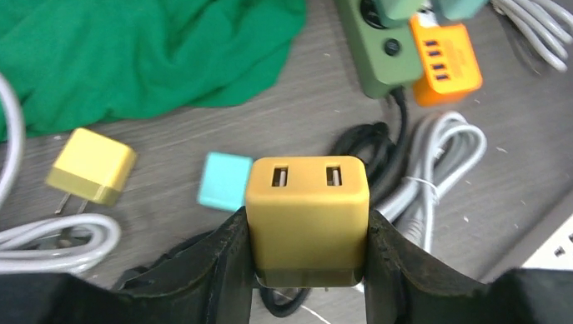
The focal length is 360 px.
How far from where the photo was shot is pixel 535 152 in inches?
12.66

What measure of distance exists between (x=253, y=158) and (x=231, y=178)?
0.123 feet

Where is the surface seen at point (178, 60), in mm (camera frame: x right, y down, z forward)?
(-74, -71, 259)

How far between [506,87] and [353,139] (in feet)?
0.57

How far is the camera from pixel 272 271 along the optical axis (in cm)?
12.9

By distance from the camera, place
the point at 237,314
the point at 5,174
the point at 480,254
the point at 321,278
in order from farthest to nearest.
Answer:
the point at 480,254
the point at 5,174
the point at 321,278
the point at 237,314

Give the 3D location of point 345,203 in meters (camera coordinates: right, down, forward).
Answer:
(0.019, 0.013, 0.111)

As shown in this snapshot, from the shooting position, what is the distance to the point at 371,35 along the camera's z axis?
0.971 ft

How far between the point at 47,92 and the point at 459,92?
1.015 feet

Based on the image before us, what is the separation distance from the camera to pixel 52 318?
0.04 meters

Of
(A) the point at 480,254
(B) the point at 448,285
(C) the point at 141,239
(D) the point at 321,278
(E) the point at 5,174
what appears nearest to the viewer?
(B) the point at 448,285

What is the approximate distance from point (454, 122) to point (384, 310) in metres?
0.25

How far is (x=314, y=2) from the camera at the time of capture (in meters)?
0.33

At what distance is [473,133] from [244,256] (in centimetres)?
24.7

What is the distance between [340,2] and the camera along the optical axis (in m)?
0.32

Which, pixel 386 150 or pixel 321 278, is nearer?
pixel 321 278

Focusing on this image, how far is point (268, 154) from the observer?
29.6cm

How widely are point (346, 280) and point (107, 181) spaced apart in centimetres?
19.2

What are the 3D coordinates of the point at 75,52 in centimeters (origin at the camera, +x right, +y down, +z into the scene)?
(-14.4, -7.5, 25.9)

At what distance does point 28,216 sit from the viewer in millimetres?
268

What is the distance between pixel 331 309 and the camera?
27.4 centimetres

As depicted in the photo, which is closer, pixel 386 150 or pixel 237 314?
pixel 237 314

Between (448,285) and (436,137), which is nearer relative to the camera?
(448,285)
